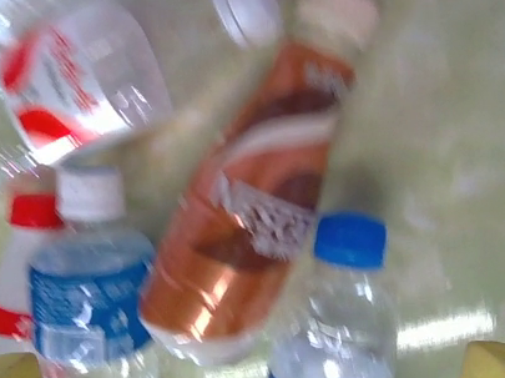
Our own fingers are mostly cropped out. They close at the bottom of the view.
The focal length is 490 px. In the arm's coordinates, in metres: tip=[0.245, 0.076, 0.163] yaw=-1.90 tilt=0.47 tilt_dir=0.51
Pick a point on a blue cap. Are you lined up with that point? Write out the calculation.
Blue cap: at (351, 238)
Spot straight below the gripper: (348, 231)
Error right in the image ≈ 0.002 m
Error up in the image ≈ -0.003 m
Image right, in the arm's axes = (cos(yaw), sin(yaw)) = (cos(-1.90), sin(-1.90)) = (-0.323, -0.946)
Image up, in the arm's axes = (-sin(yaw), cos(yaw)) = (0.946, -0.323)
Move = error right · image right + error up · image up = 0.002 · (-0.323, -0.946) + (-0.003) · (0.946, -0.323) = (-0.003, -0.001) m
Target = tip + move = (0.245, 0.076) + (-0.003, -0.001) = (0.242, 0.075) m
Length of the move = √((-0.003)² + (-0.001)²) = 0.003 m
Lined up (within 0.02 m)? 0.003 < 0.02, so yes
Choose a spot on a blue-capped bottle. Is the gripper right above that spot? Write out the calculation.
Blue-capped bottle: at (331, 369)
Spot straight below the gripper: (348, 231)
Error right in the image ≈ -0.004 m
Error up in the image ≈ -0.055 m
Image right, in the arm's axes = (cos(yaw), sin(yaw)) = (cos(-1.90), sin(-1.90)) = (-0.323, -0.946)
Image up, in the arm's axes = (-sin(yaw), cos(yaw)) = (0.946, -0.323)
Move = error right · image right + error up · image up = -0.004 · (-0.323, -0.946) + (-0.055) · (0.946, -0.323) = (-0.051, 0.022) m
Target = tip + move = (0.245, 0.076) + (-0.051, 0.022) = (0.194, 0.098) m
Length of the move = √((-0.051)² + 0.022²) = 0.056 m
Lined up (within 0.02 m)? 0.056 ≥ 0.02, so no
